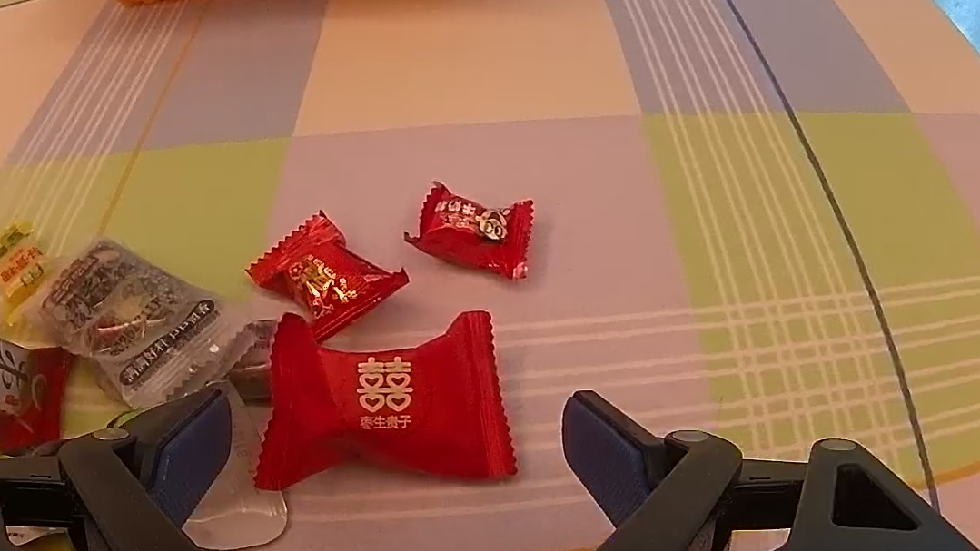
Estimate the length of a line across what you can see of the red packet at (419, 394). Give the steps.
True size ≈ 6.1 cm
Endpoints: (272, 402), (499, 391)
Size in pixels = √((499 − 272)² + (402 − 391)²) = 227 px
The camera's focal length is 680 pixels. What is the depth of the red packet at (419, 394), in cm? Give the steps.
Distance = focal length × true size / size in pixels = 680 × 6.1 / 227 = 18.3 cm
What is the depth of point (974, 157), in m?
0.232
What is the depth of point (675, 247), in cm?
22.2
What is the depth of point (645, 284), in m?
0.214
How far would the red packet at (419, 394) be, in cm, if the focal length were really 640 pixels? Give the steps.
Distance = focal length × true size / size in pixels = 640 × 6.1 / 227 = 17.2 cm
